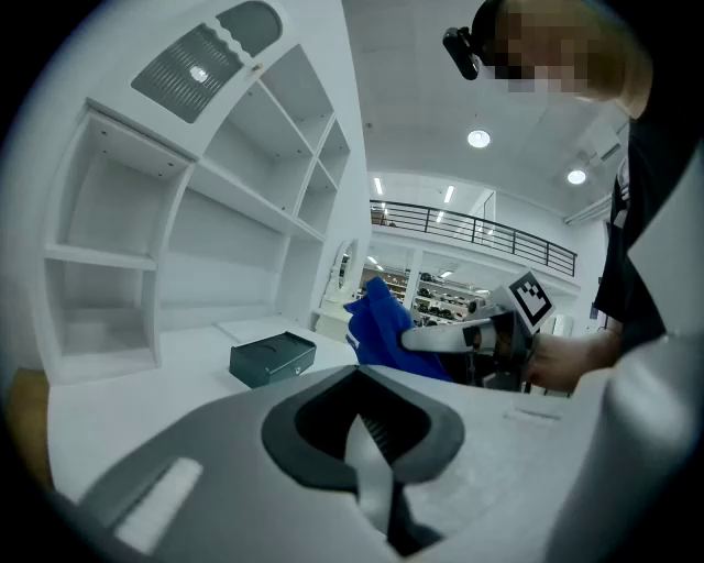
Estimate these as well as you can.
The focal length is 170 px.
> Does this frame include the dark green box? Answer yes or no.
Yes.
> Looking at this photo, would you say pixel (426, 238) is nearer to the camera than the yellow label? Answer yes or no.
I'd need a view that shows the yellow label, and this one doesn't.
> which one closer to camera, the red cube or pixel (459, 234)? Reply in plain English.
I'd need a view that shows the red cube, and this one doesn't.
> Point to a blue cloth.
(385, 329)
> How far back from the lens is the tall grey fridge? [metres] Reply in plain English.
I don't see any tall grey fridge in this image.
